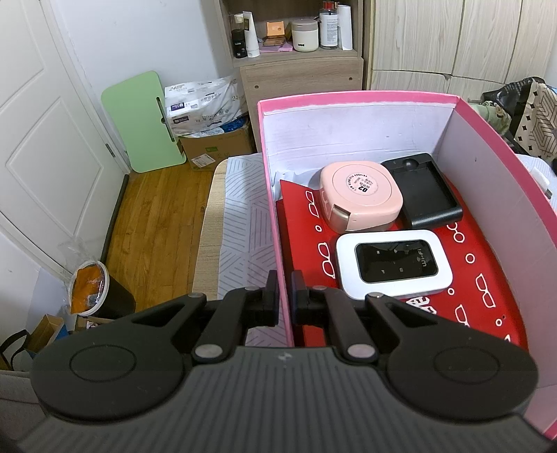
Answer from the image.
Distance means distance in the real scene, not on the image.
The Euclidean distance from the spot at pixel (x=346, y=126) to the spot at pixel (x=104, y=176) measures 1432 mm.
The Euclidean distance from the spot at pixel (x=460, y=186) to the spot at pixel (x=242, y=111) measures 1054 mm.
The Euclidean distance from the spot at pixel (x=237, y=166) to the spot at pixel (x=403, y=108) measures 204 mm.
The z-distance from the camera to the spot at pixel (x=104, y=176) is 1186 mm.
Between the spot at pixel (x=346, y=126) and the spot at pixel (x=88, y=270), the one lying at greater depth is the spot at pixel (x=88, y=270).
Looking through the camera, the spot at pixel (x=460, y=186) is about 232 mm away.
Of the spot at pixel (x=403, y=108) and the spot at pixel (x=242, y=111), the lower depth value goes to the spot at pixel (x=403, y=108).
